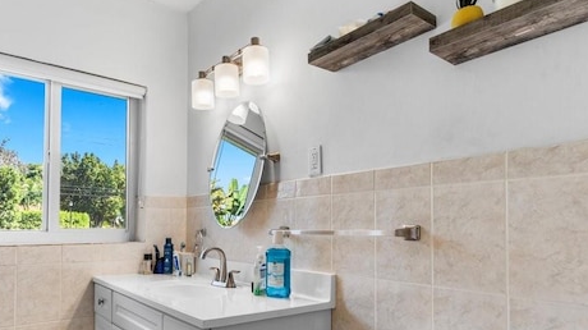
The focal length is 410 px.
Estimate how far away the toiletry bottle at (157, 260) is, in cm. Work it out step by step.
Edge pixels: (156, 244), (156, 274)
Physical size ≈ 16.7 cm
Size in pixels = 274 - 244 = 30 px
Depth = focal length * physical size / size in pixels = 410 * 16.7 / 30 = 228.2 cm
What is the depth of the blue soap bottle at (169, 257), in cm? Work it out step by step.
Edge pixels: (168, 237), (168, 274)
Physical size ≈ 21.0 cm
Size in pixels = 274 - 237 = 37 px
Depth = focal length * physical size / size in pixels = 410 * 21.0 / 37 = 232.7 cm
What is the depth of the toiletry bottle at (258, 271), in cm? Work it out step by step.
Edge pixels: (258, 246), (258, 295)
Physical size ≈ 20.1 cm
Size in pixels = 295 - 246 = 49 px
Depth = focal length * physical size / size in pixels = 410 * 20.1 / 49 = 168.2 cm
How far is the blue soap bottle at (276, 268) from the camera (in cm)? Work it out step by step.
Edge pixels: (278, 228), (278, 298)
Physical size ≈ 26.7 cm
Size in pixels = 298 - 228 = 70 px
Depth = focal length * physical size / size in pixels = 410 * 26.7 / 70 = 156.4 cm
